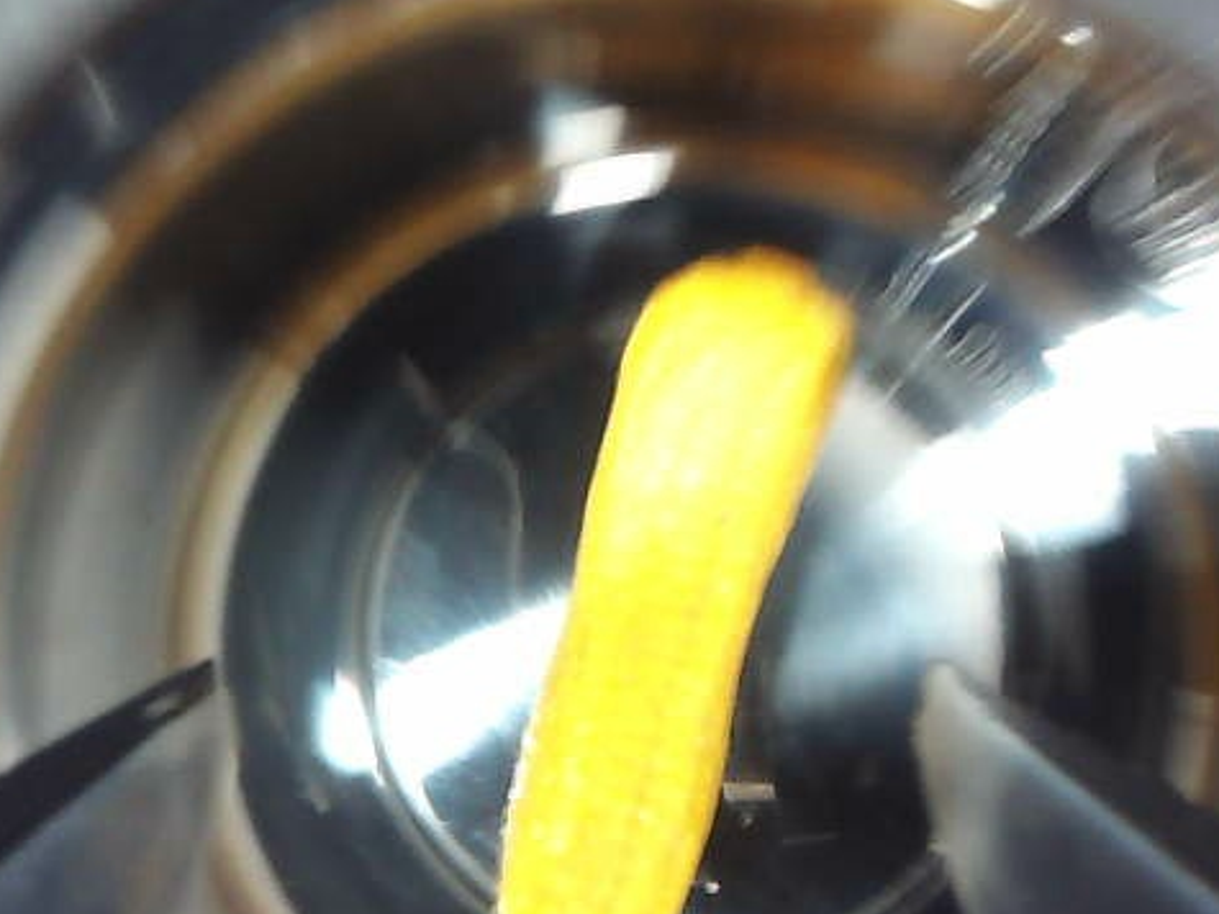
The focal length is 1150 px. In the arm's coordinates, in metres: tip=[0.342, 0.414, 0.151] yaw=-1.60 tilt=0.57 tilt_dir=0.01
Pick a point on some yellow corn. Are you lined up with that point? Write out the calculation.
Yellow corn: pixel (683, 627)
Going straight down, the gripper lands at: (579, 691)
Error right in the picture ≈ 0.016 m
Error up in the picture ≈ 0.009 m
Picture right, in the arm's axes = (cos(yaw), sin(yaw)) = (cos(-1.60), sin(-1.60)) = (-0.029, -1.000)
Picture up, in the arm's axes = (-sin(yaw), cos(yaw)) = (1.000, -0.029)
Move = error right * picture right + error up * picture up = 0.016 * (-0.029, -1.000) + 0.009 * (1.000, -0.029) = (0.009, -0.016) m
Target = tip + move = (0.342, 0.414) + (0.009, -0.016) = (0.351, 0.398) m
Length of the move = sqrt(0.009^2 + (-0.016)^2) = 0.018 m
Lined up (within 0.02 m)? 0.018 < 0.02, so yes
